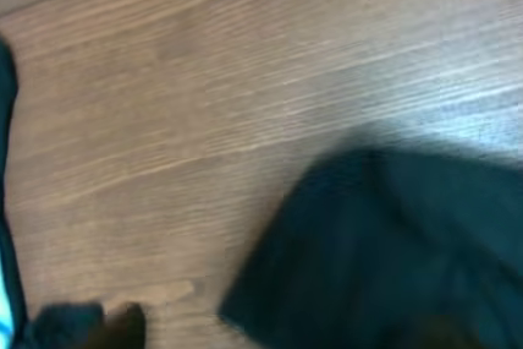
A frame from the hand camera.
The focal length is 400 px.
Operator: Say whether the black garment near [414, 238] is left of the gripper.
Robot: No
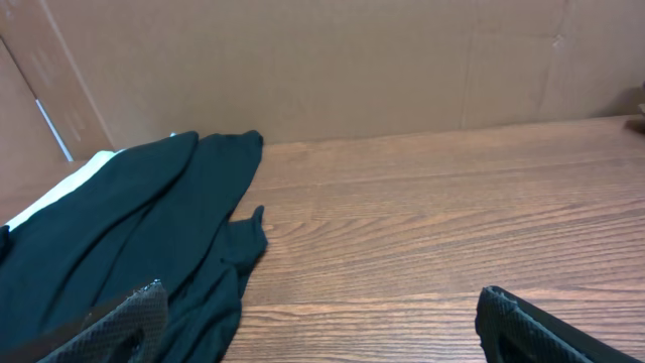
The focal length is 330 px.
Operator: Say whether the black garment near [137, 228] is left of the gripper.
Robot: Yes
